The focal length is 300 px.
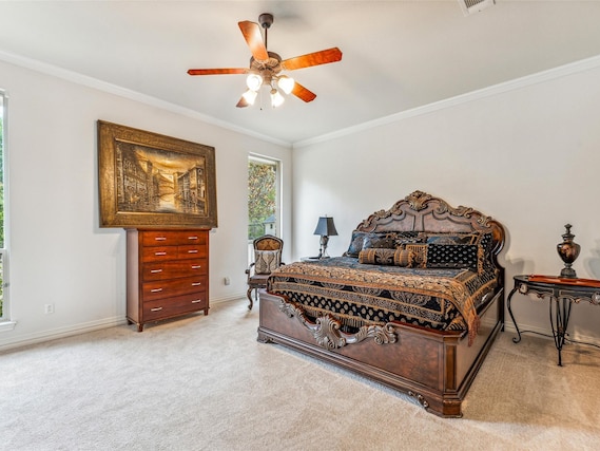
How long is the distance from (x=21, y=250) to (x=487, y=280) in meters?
4.68

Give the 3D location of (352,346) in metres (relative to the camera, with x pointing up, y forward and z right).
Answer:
(-0.97, 2.41, 0.41)

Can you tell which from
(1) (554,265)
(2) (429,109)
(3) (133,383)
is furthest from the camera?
(2) (429,109)

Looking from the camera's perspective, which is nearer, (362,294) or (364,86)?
(362,294)

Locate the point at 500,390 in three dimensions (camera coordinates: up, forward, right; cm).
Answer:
(-120, 227, 146)

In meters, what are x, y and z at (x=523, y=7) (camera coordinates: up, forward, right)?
(1.67, 2.39, 1.71)

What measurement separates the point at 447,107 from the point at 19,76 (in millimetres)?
4930

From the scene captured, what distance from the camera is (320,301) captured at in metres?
2.69

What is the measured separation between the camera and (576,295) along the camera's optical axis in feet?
8.74

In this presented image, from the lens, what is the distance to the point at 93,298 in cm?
337

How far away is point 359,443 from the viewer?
5.57ft

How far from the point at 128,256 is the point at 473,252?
395 centimetres

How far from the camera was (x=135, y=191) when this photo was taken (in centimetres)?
366

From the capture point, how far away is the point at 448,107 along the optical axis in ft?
13.3

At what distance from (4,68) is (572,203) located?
5.92 metres

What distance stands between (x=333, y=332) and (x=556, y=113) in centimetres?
337

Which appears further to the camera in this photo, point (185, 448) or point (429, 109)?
point (429, 109)

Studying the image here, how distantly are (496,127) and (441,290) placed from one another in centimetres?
270

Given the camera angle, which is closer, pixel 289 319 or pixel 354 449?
pixel 354 449

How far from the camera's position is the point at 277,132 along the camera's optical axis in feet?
17.1

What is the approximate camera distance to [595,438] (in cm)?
178

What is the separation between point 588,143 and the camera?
3.22m

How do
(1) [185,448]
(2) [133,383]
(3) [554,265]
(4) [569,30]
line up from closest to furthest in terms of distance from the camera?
(1) [185,448], (2) [133,383], (4) [569,30], (3) [554,265]
